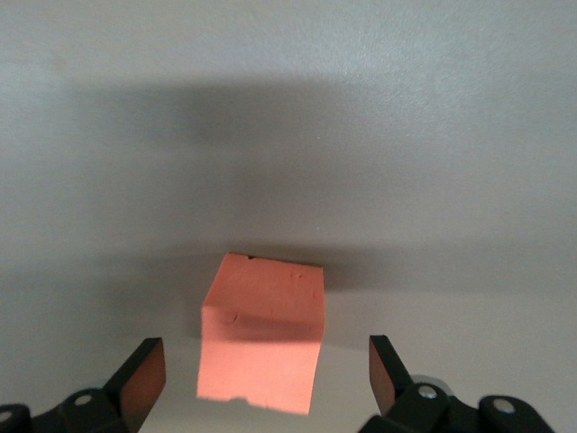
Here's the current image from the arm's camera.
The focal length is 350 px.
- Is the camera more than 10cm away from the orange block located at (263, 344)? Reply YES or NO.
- YES
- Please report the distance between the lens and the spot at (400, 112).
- 18.2cm
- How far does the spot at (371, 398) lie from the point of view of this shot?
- 24.5cm
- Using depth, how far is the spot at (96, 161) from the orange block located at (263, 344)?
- 14.0cm
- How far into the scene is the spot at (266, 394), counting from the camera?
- 18.4cm
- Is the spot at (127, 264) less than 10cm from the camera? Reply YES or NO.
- NO
